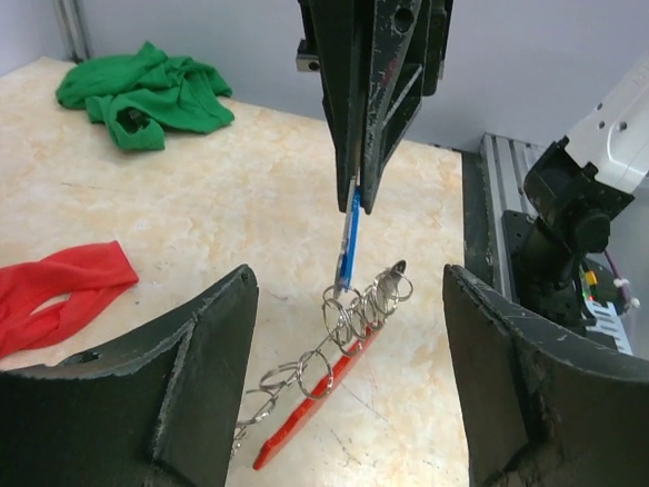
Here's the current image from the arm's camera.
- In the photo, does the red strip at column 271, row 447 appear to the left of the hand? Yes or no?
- Yes
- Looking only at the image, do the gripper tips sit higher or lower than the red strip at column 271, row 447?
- Higher
